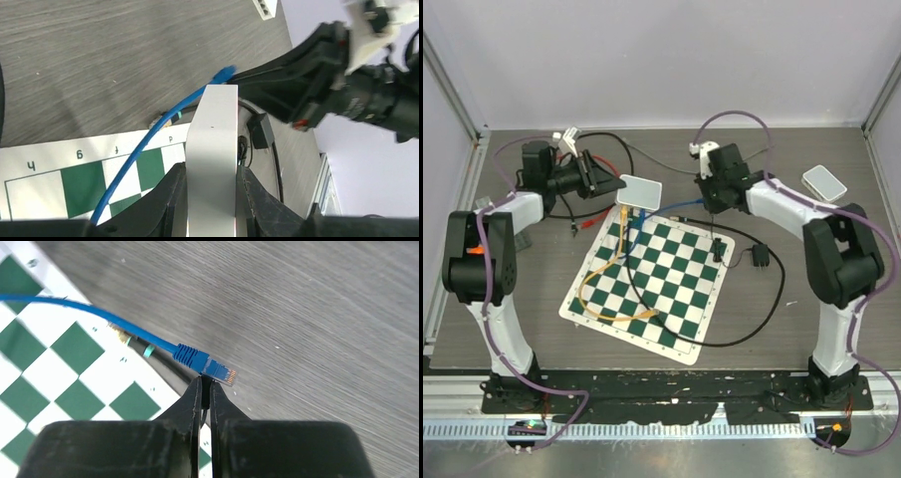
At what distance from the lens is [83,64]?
0.259 metres

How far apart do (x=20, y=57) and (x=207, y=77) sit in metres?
0.239

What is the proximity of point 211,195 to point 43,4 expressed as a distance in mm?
200

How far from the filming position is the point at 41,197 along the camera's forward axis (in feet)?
0.694

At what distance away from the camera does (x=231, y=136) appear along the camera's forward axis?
13.4 centimetres

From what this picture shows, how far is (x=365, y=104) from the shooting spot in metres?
0.292

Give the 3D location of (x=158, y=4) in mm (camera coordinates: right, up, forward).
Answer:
(-57, 128, 352)

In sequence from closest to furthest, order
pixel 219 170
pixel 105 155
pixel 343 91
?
pixel 219 170 → pixel 105 155 → pixel 343 91

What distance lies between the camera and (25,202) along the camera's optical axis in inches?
7.98

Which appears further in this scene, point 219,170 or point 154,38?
point 154,38

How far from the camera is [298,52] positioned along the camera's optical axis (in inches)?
12.00

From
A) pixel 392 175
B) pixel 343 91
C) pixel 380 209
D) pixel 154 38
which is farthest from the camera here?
pixel 380 209

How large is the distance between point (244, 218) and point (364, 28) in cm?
21.3

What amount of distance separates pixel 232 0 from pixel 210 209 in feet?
1.450

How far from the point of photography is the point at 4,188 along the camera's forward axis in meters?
0.194

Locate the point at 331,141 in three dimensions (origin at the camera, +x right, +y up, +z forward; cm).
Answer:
(35.2, -6.8, 88.4)

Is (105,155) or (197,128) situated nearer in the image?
(197,128)

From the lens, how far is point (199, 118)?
5.86 inches

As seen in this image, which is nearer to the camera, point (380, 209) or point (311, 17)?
point (311, 17)

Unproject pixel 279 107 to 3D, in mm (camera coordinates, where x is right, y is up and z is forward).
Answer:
(76, 12, 339)

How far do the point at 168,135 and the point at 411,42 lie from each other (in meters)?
0.268

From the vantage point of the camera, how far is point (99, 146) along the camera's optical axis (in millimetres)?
257

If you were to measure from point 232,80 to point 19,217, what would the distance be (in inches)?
9.09
